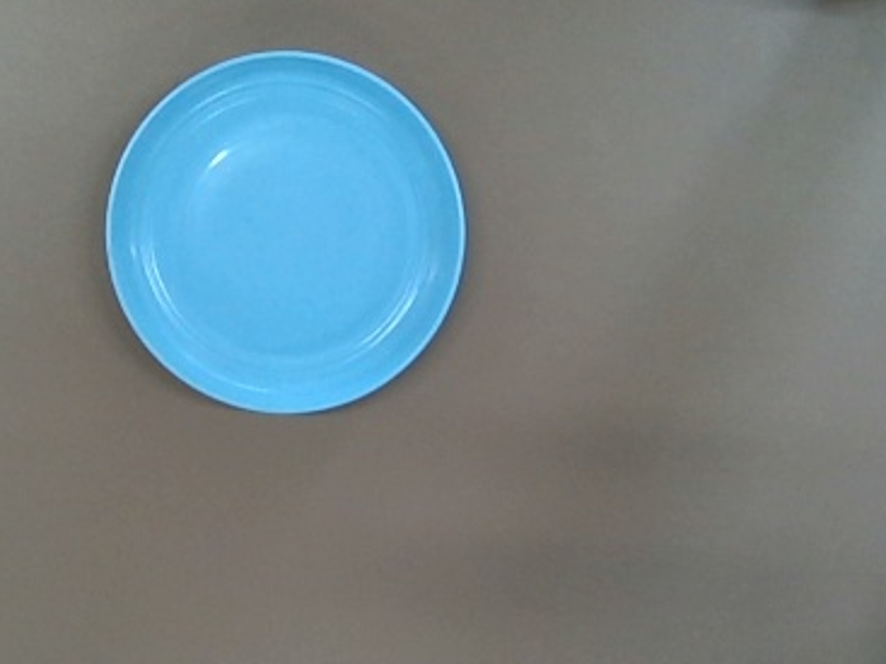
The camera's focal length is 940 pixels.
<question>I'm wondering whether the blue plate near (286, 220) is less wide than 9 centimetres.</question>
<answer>no</answer>
